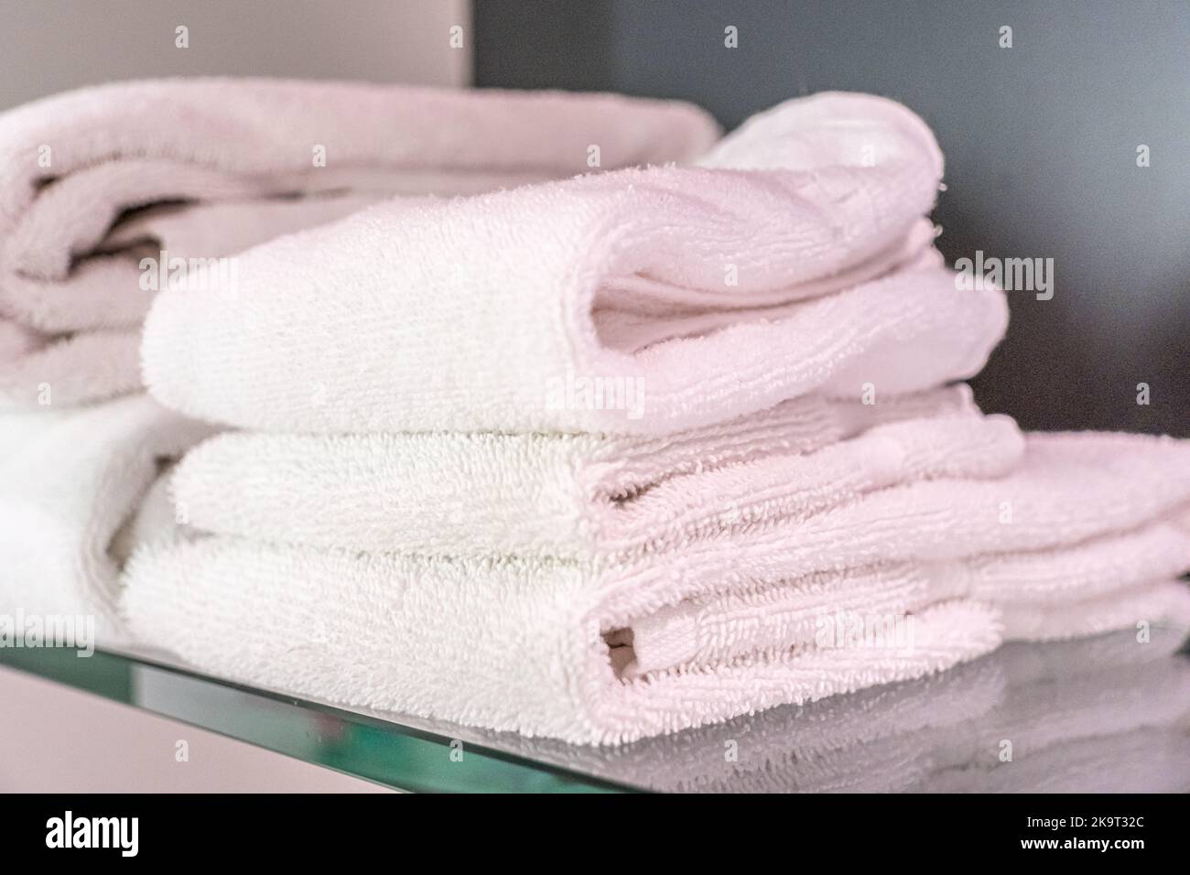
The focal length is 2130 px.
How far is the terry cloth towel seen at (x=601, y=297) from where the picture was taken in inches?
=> 21.9
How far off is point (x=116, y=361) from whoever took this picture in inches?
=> 27.8
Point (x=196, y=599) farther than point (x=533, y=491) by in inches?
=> 3.8
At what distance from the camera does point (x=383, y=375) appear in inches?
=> 22.3
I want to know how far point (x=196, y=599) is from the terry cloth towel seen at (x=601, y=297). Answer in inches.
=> 6.6
